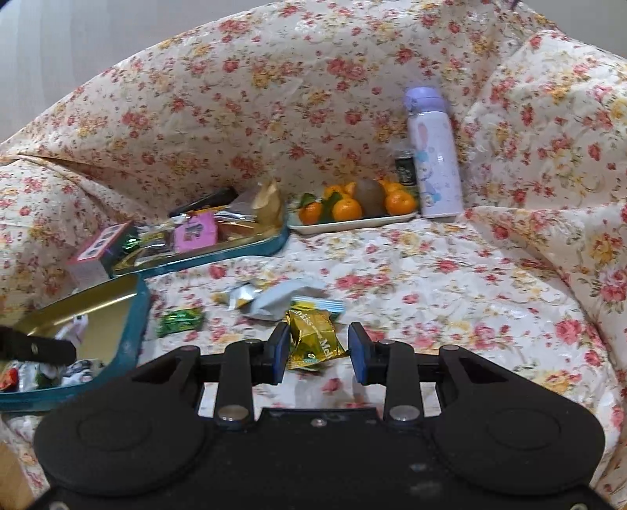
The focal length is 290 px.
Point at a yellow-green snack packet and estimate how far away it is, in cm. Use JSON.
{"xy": [314, 340], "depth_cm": 19.8}
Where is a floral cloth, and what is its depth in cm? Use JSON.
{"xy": [288, 91], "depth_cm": 40.8}
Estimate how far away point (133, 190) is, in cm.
51.5
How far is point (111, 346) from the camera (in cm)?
26.6
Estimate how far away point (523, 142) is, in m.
0.262
